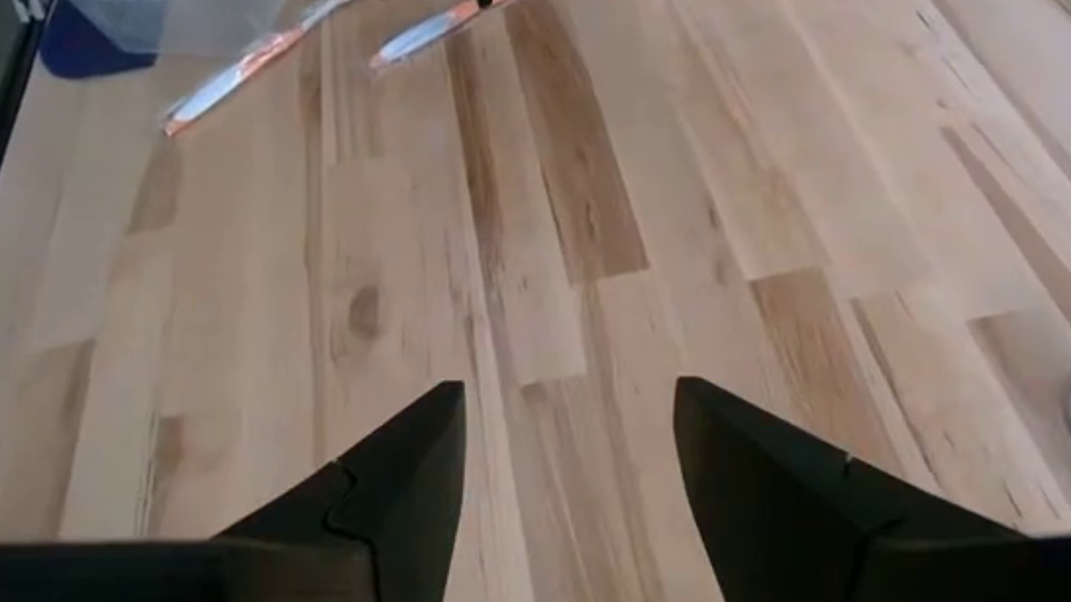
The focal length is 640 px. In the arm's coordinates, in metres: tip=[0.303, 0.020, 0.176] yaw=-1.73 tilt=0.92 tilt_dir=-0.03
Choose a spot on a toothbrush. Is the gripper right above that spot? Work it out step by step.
Toothbrush: at (275, 44)
Spot straight below the gripper: (622, 564)
Gap right in the picture ≈ -0.217 m
Gap up in the picture ≈ 0.342 m
Picture right, in the arm's axes = (cos(yaw), sin(yaw)) = (cos(-1.73), sin(-1.73)) = (-0.159, -0.987)
Picture up, in the arm's axes = (-sin(yaw), cos(yaw)) = (0.987, -0.159)
Move = gap right × picture right + gap up × picture up = -0.217 × (-0.159, -0.987) + 0.342 × (0.987, -0.159) = (0.372, 0.160) m
Goal = tip + move = (0.303, 0.020) + (0.372, 0.160) = (0.675, 0.180) m
Length of the move = √(0.372² + 0.160²) = 0.405 m
Lined up (within 0.02 m)? 0.405 ≥ 0.02, so no
